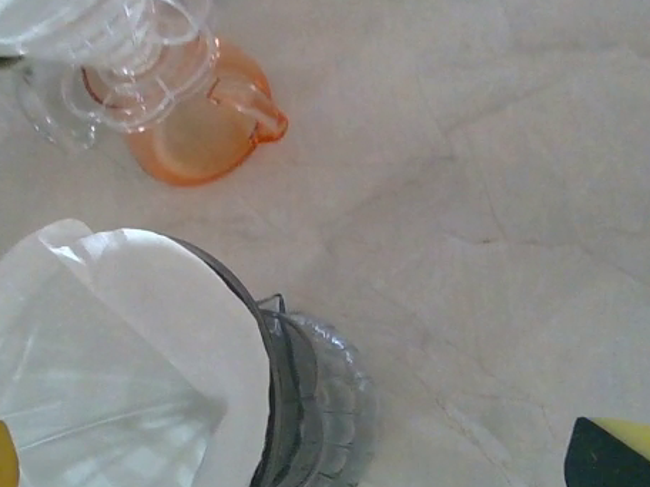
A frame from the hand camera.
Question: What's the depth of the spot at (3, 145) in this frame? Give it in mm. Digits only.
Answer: 428

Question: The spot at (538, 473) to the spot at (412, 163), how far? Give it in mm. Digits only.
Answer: 179

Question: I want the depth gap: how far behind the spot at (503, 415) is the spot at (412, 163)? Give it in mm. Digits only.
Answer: 49

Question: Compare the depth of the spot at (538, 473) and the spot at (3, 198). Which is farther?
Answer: spot at (3, 198)

